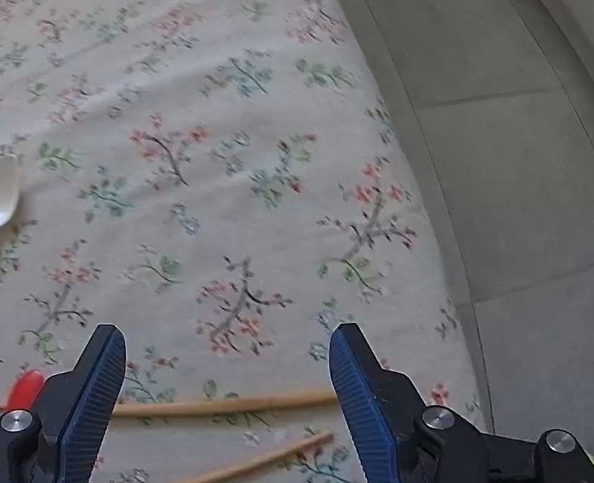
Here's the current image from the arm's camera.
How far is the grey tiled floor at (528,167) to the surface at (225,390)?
~566 mm
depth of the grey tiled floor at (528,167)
~593 mm
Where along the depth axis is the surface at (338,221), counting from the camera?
~254 mm
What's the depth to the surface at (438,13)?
~693 mm
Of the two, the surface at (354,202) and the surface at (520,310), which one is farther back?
the surface at (520,310)
